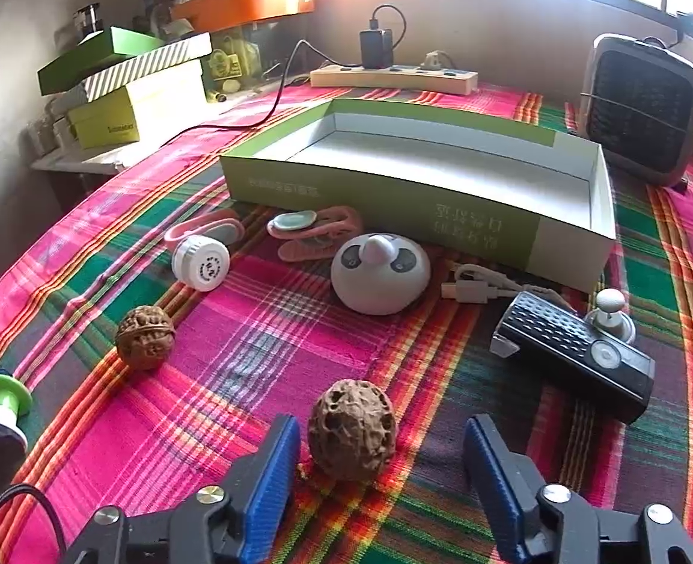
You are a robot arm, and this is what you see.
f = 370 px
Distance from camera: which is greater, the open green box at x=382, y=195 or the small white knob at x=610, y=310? the open green box
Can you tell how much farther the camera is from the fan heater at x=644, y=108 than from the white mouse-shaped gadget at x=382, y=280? around 6.1 centimetres
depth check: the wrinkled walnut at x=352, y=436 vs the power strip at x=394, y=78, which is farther the power strip
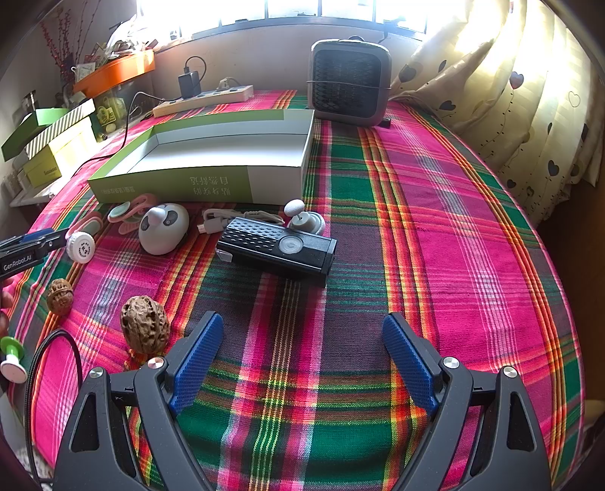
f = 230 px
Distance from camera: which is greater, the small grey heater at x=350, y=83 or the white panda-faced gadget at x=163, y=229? the small grey heater
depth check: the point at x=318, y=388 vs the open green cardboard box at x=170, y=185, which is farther the open green cardboard box at x=170, y=185
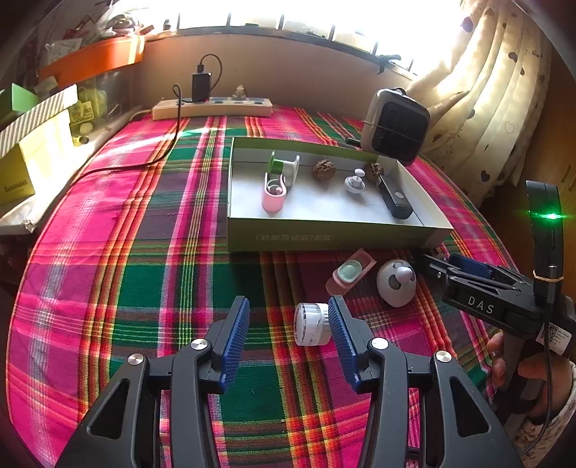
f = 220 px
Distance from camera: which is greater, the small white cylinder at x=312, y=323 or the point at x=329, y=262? the point at x=329, y=262
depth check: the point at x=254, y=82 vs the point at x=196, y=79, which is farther the point at x=254, y=82
